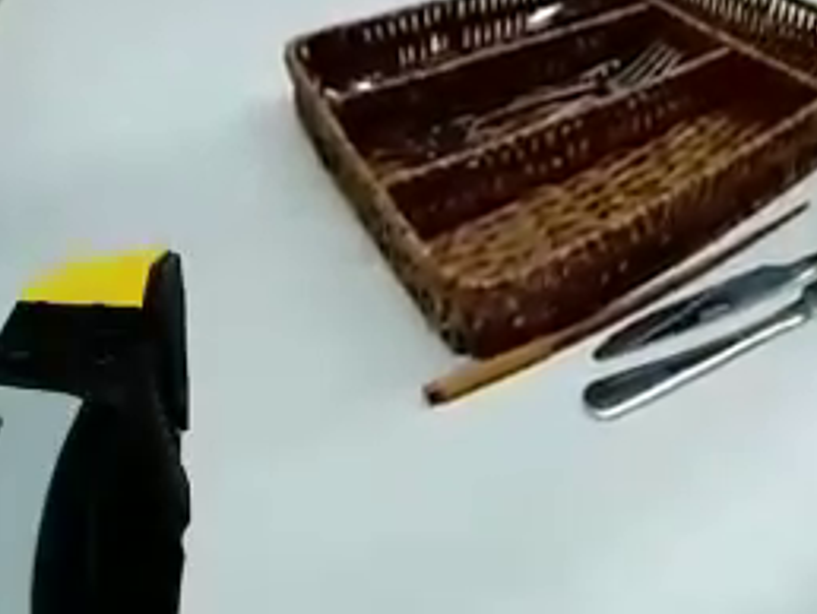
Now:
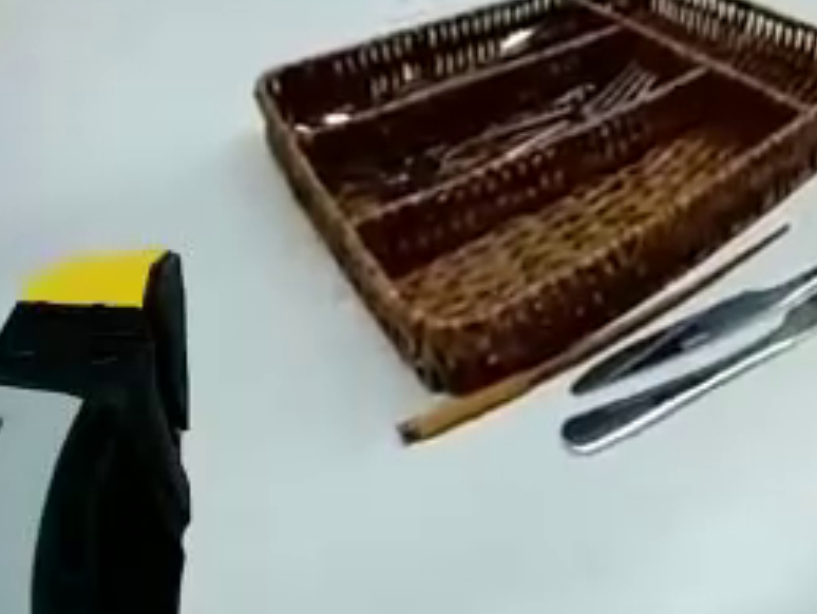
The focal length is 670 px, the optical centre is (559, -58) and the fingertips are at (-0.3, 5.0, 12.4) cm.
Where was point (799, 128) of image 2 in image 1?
out of view
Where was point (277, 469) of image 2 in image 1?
[299, 431]
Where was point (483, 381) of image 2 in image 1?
[507, 344]
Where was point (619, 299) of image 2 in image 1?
[642, 267]
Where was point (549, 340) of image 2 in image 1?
[574, 305]
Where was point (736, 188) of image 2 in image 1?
[759, 163]
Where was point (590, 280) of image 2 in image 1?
[616, 247]
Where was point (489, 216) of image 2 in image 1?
[516, 184]
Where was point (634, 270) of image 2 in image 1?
[659, 239]
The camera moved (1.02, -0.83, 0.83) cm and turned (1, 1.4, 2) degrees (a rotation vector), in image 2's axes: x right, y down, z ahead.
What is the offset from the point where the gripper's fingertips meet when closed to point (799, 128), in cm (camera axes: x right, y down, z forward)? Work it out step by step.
In image 1: out of view, so can't triangulate
Depth by eye ≈ 35.0 cm
Right of the camera ≈ 13.5 cm
Down from the camera ≈ 10.4 cm
From the fingertips = (right, down, depth) − fingertips = (13.5, 10.4, 35.0) − (-0.3, 5.0, 12.4) = (13.8, 5.4, 22.6) cm
If I closed now, would that point be between the fingertips? no
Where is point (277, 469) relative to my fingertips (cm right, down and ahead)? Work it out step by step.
In image 1: (299, 431)
Lens distortion: too large to triangulate
Depth by eye ≈ 19.1 cm
Right of the camera ≈ -11.5 cm
Down from the camera ≈ 21.4 cm
From the fingertips = (right, down, depth) − fingertips = (-11.5, 21.4, 19.1) − (-0.3, 5.0, 12.4) = (-11.2, 16.4, 6.7) cm
If I closed now, would that point be between the fingertips? no
